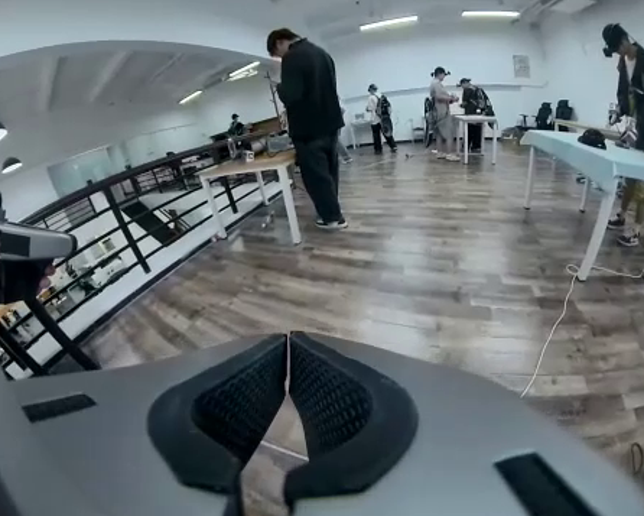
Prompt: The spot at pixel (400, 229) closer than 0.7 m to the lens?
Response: No.

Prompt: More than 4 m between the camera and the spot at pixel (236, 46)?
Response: No.

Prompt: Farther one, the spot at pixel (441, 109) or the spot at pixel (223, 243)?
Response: The spot at pixel (441, 109).

